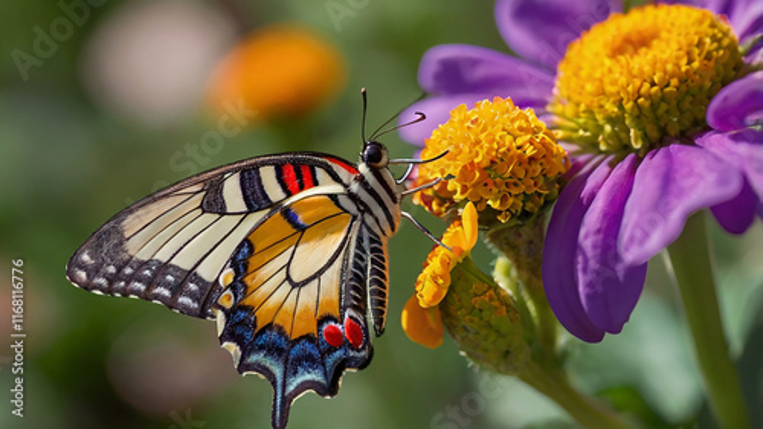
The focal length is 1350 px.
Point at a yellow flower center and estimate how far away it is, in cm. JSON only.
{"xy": [643, 77], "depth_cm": 20.4}
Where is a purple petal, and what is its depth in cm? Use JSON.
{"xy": [568, 249], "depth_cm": 19.3}
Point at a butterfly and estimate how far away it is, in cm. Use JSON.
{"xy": [264, 261], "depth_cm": 23.5}
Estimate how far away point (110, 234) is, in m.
0.231
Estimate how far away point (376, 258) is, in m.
0.223
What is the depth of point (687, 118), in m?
0.201
